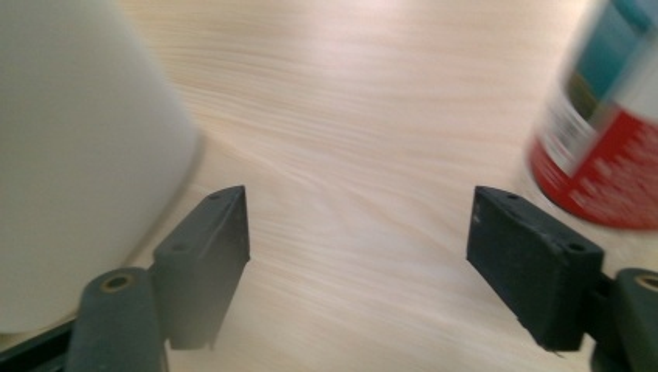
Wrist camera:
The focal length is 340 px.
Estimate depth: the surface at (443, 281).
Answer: roughly 165 millimeters
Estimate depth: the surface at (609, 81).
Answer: roughly 113 millimeters
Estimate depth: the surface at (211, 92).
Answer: roughly 288 millimeters
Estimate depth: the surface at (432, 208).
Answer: roughly 187 millimeters
